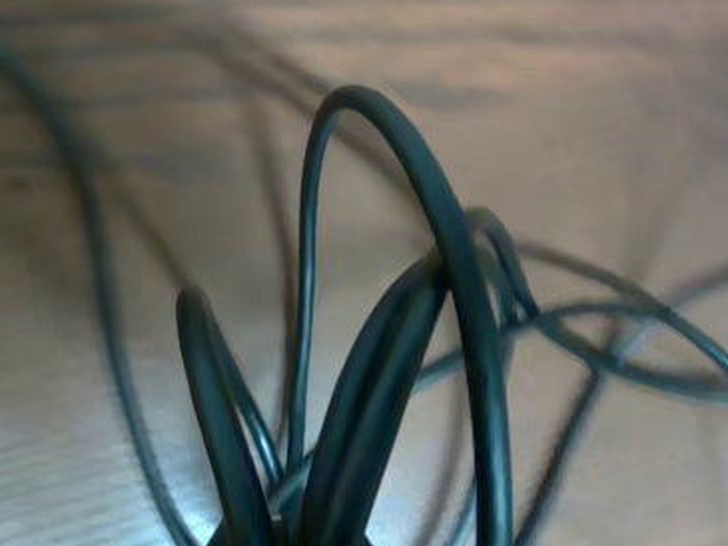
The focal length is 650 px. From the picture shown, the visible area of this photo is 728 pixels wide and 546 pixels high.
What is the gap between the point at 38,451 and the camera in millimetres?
170

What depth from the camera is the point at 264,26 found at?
7.82 inches

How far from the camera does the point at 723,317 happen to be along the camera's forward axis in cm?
25.1

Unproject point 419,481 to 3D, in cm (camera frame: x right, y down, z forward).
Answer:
(1.7, 6.7, 20.8)

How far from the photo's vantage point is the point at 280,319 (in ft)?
0.641

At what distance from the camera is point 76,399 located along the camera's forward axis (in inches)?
6.86

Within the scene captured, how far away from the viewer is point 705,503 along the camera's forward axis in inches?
9.65

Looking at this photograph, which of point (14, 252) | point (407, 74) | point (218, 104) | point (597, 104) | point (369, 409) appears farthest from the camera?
point (597, 104)

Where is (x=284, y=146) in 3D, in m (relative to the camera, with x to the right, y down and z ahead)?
(-0.025, -0.039, 0.199)

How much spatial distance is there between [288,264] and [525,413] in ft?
0.311

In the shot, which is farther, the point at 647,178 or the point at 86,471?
the point at 647,178

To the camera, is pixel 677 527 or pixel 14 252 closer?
pixel 14 252

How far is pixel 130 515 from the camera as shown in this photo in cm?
17.7

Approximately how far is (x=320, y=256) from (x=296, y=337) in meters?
0.026

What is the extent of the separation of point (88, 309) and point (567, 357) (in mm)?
157

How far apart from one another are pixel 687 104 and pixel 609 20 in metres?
0.042

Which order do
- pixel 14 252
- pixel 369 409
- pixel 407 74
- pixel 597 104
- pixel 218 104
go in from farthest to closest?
pixel 597 104
pixel 407 74
pixel 218 104
pixel 14 252
pixel 369 409

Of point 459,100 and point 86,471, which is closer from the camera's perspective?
point 86,471

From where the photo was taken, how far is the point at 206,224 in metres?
0.190

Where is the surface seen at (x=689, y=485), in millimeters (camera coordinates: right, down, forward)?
(116, 77, 243)

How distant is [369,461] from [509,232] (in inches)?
6.19

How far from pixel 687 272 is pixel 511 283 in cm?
7.1

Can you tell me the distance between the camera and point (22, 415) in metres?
0.169
